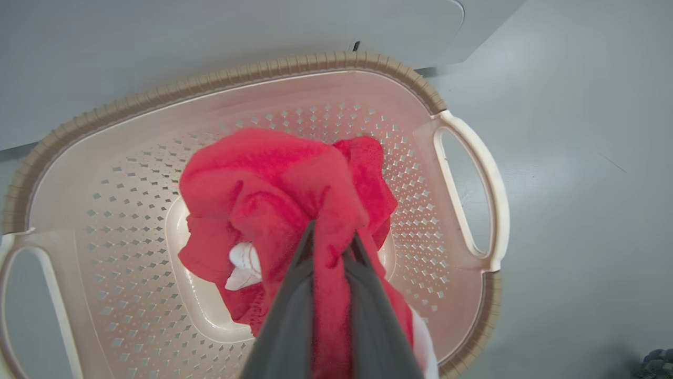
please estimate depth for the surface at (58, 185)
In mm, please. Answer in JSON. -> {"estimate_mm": 155}
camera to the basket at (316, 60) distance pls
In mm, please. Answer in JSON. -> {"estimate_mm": 155}
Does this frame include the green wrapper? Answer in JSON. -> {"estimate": false}
